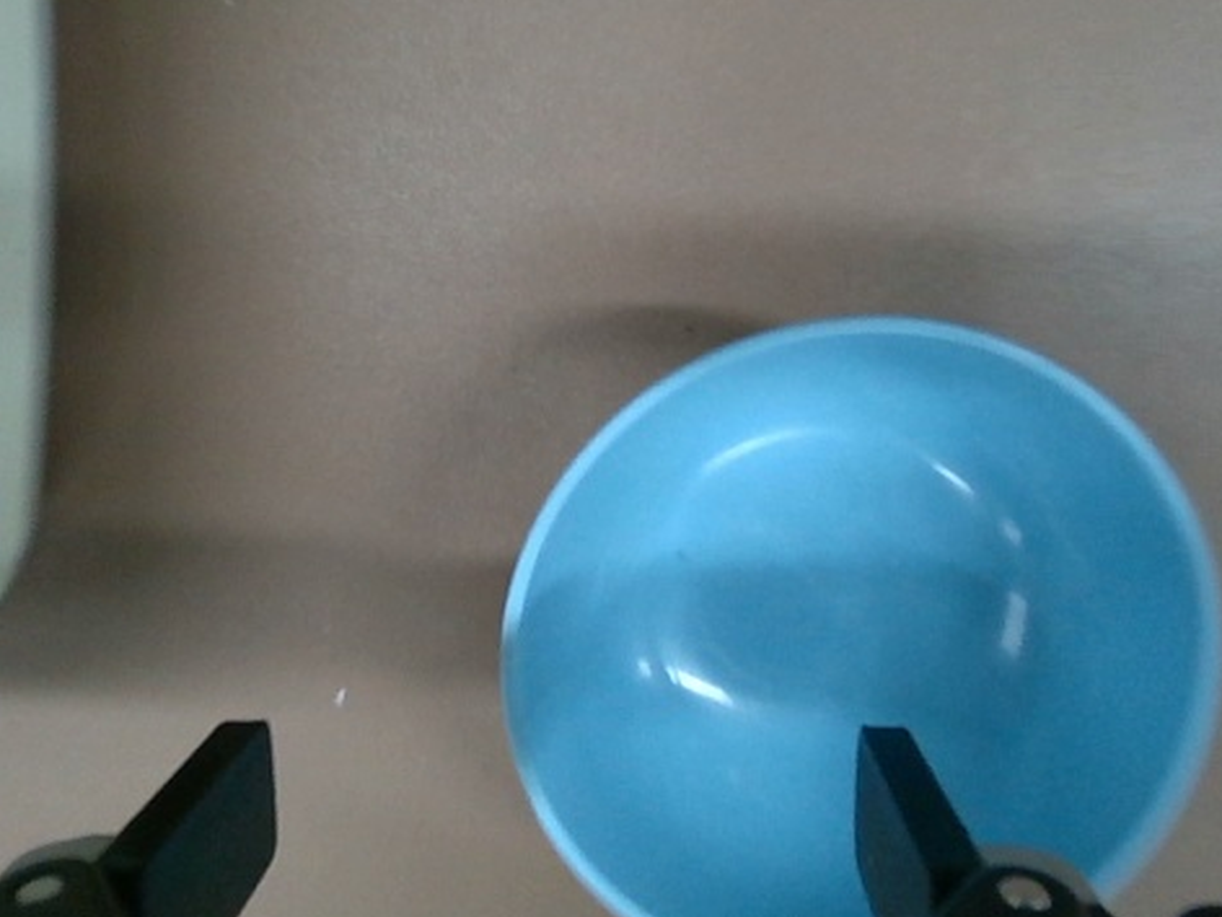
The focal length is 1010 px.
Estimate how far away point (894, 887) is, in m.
0.127
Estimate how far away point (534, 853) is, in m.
0.253
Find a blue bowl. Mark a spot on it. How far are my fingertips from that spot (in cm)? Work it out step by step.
Where the fingertips would meet: at (563, 787), depth: about 16.4 cm
Blue bowl: at (858, 524), depth: about 22.5 cm
Ahead = object depth - fingertip depth = 22.5 - 16.4 = 6.1 cm
Right of the fingertips: about 6.2 cm
Down from the fingertips: about -3.6 cm
Straight-line distance = sqrt(ahead^2 + right^2 + down^2) = sqrt(6.1^2 + 6.2^2 + (-3.6)^2) = 9.4 cm
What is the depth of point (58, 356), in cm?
23.0
